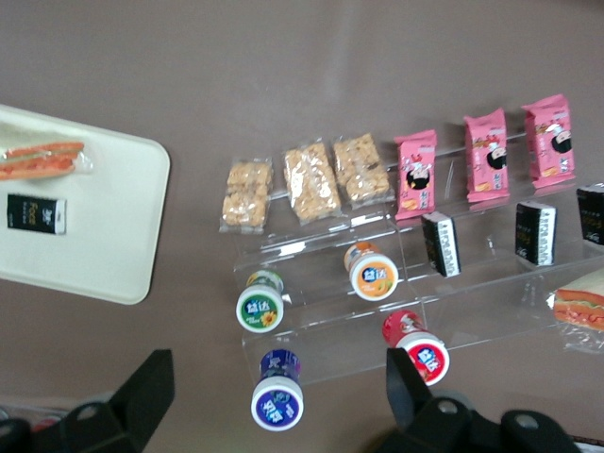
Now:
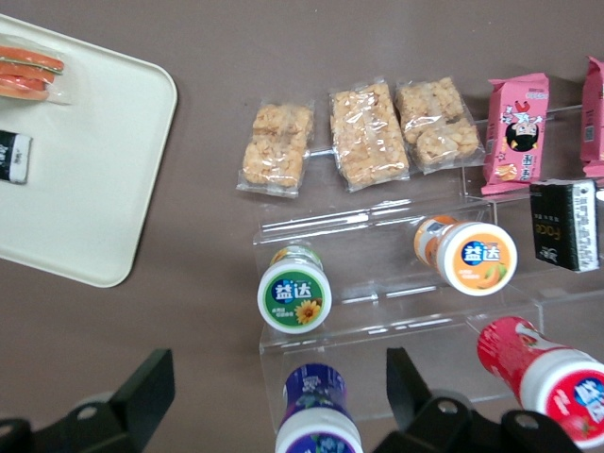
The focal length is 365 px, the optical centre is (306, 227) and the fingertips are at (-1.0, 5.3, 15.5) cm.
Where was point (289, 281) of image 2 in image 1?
[255, 301]
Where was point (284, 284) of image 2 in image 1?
[252, 303]
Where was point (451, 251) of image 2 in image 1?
[355, 274]
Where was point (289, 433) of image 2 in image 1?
[258, 392]
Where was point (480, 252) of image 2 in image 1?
[374, 274]
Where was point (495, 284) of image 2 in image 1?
[386, 292]
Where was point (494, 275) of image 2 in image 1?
[384, 287]
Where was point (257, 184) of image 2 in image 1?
[233, 226]
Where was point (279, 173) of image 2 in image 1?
[249, 217]
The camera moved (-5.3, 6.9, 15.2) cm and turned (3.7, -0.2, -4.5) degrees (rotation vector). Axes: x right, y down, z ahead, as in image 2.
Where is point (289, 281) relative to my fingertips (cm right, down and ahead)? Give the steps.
Same point in image 1: (255, 301)
Lens distortion: small
Corrected for the turn = (255, 301) rotated by (-3.7, 0.2, 4.5) degrees = (249, 322)
Shift in y = 322 - 281 = 41 px
Pixels from centre = 322 - 227 = 95 px
Depth = (focal length * move down - pixels from centre * move ahead) / shift = (365 * 6.9 - 95 * 15.2) / 41 = (2518.5 - 1444) / 41 = 1074.5 / 41 = 26.2 cm
Right of the camera = (x - centre x) * depth / focal length = (289 - 306) * 26.2 / 365 = -1.2 cm
Down from the camera = (y - centre y) * depth / focal length = (281 - 227) * 26.2 / 365 = 3.9 cm
Offset = (right, down, depth) - fingertips = (-1.2, 3.9, 26.2) - (-1.0, 5.3, 15.5) = (-0.2, -1.4, 10.7) cm
Would closing now pinch that exact spot? no
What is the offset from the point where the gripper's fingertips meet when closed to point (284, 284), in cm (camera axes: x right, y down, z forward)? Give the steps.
Same point in image 1: (252, 303)
Lens distortion: small
Corrected for the turn = (252, 303) rotated by (-3.7, 0.2, 4.5) degrees = (246, 323)
Shift in y = 323 - 284 = 39 px
Pixels from centre = 323 - 227 = 96 px
Depth = (focal length * move down - pixels from centre * move ahead) / shift = (365 * 6.9 - 96 * 15.2) / 39 = (2518.5 - 1459.2) / 39 = 1059.3 / 39 = 27.2 cm
Right of the camera = (x - centre x) * depth / focal length = (284 - 306) * 27.2 / 365 = -1.6 cm
Down from the camera = (y - centre y) * depth / focal length = (284 - 227) * 27.2 / 365 = 4.2 cm
Offset = (right, down, depth) - fingertips = (-1.6, 4.2, 27.2) - (-1.0, 5.3, 15.5) = (-0.6, -1.1, 11.7) cm
Would closing now pinch that exact spot? no
